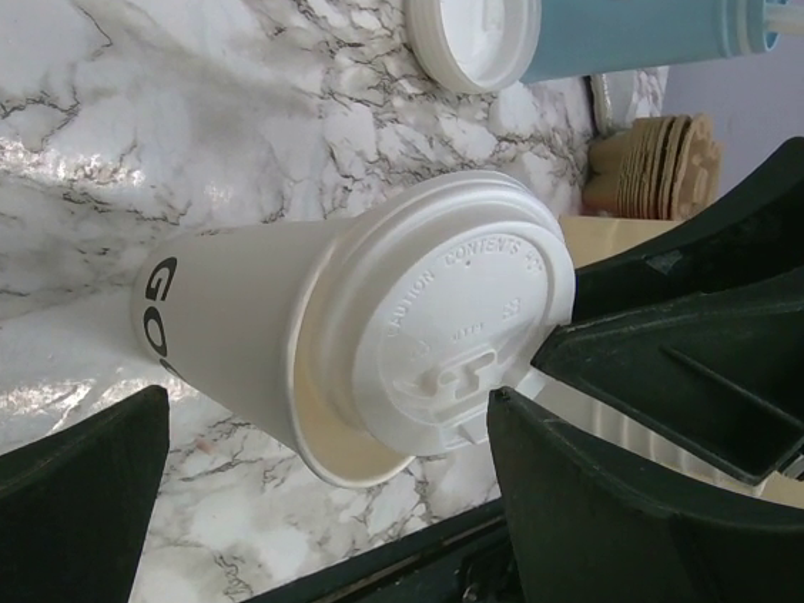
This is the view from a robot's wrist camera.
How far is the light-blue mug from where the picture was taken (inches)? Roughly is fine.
approximately 13 in

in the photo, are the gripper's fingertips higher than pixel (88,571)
yes

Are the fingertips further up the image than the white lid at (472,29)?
no

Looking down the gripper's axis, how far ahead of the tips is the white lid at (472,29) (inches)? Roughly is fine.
approximately 10 in

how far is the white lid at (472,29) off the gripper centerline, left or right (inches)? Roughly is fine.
right by 3 in

